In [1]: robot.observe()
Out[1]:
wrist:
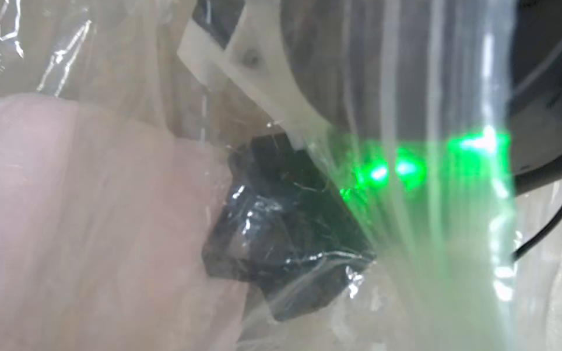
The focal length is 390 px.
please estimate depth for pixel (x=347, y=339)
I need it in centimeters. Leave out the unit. 23.7
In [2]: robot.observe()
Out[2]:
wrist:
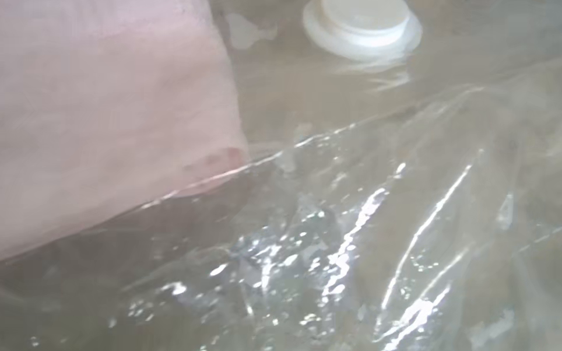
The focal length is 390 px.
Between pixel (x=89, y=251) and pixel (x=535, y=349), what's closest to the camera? pixel (x=89, y=251)
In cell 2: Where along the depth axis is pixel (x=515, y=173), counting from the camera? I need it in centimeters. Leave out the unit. 24.7
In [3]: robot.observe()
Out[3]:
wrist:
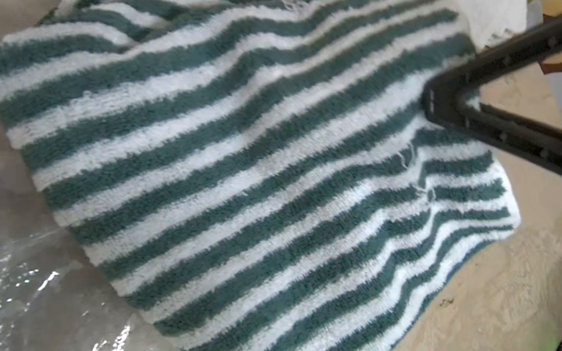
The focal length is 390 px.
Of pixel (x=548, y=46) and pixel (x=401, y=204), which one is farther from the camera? pixel (x=401, y=204)
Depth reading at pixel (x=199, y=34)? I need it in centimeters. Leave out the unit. 17.4
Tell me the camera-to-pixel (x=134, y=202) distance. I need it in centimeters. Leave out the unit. 16.2
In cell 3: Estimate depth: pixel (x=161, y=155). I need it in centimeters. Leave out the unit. 16.3
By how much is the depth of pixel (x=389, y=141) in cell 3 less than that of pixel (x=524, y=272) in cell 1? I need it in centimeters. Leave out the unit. 6.0
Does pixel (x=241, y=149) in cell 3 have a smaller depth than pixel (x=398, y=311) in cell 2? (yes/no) yes
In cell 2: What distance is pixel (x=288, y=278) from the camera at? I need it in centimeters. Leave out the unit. 19.3
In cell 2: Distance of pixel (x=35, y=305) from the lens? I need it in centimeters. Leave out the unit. 16.8
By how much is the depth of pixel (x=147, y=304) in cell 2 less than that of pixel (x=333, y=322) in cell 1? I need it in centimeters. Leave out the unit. 6.5
